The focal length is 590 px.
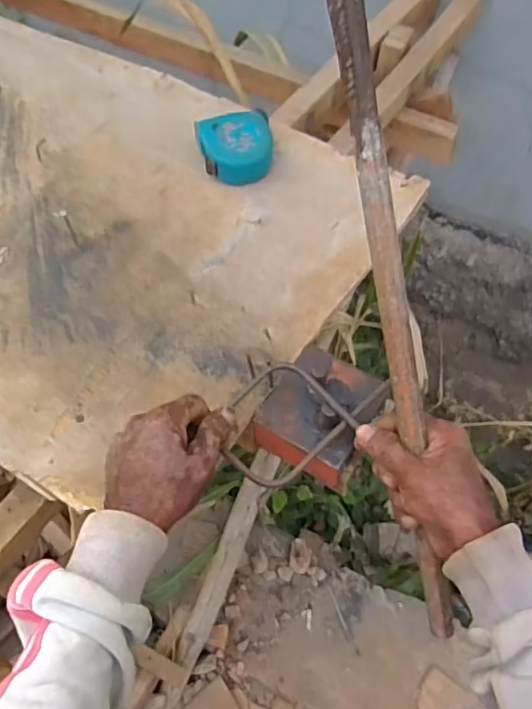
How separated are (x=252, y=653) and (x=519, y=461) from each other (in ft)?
3.162

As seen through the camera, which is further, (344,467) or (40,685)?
(344,467)

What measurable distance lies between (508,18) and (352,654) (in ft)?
4.277

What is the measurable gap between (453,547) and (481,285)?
1.123 metres

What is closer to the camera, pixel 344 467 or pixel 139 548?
pixel 139 548

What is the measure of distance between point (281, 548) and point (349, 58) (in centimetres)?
123.7

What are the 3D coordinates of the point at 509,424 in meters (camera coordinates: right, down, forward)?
(0.577, 0.177, 1.384)

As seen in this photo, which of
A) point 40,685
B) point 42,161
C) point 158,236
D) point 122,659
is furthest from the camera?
point 42,161

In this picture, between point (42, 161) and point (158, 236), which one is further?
point (42, 161)

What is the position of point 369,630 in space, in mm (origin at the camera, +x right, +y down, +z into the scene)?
(245, 664, 1329)

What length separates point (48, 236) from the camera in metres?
0.651

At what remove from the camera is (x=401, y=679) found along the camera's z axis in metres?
1.272

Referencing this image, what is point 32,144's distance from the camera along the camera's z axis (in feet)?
2.386

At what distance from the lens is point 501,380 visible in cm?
166.3

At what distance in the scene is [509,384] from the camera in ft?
5.393

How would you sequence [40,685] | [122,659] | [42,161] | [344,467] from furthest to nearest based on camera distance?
1. [42,161]
2. [344,467]
3. [122,659]
4. [40,685]

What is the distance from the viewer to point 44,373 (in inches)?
22.10

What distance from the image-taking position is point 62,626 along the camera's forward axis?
1.134ft

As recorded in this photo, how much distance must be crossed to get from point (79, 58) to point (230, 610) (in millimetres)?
1141

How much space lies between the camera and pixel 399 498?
0.457 meters

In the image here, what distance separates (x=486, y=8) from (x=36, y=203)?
0.845 m

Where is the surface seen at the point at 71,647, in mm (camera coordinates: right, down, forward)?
(-118, 180, 338)

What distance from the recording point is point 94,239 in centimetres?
64.7
